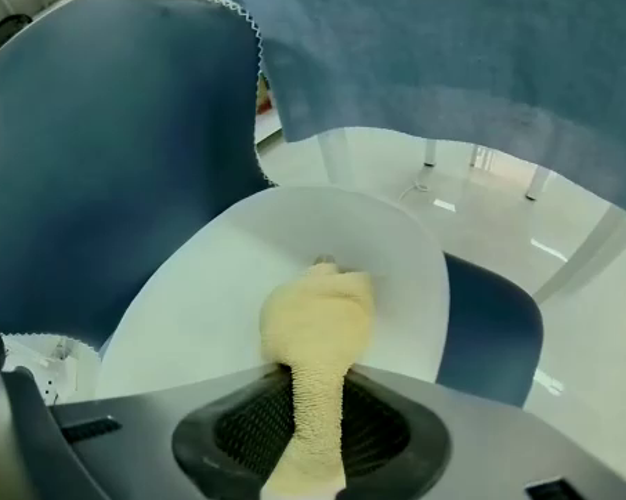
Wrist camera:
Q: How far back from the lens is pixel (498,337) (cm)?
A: Approx. 11.5 centimeters
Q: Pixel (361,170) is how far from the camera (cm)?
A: Approx. 102.0 centimeters
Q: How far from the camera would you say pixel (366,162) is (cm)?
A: Approx. 105.6 centimeters
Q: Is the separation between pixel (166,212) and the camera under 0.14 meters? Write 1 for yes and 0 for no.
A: 0
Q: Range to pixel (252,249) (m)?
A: Approx. 0.209 meters
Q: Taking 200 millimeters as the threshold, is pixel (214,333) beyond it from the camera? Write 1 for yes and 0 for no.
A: 0
